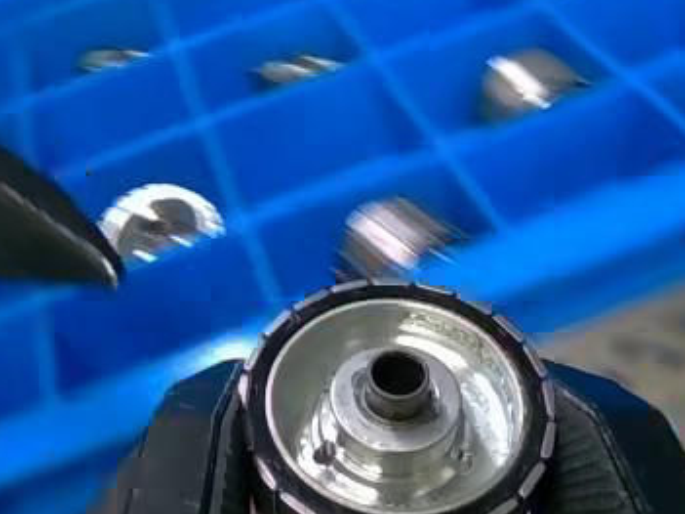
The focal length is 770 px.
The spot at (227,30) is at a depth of 274 mm.
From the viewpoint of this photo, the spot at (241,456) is 79 mm away.
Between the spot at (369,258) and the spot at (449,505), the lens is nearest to the spot at (449,505).
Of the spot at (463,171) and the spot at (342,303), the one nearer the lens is the spot at (342,303).
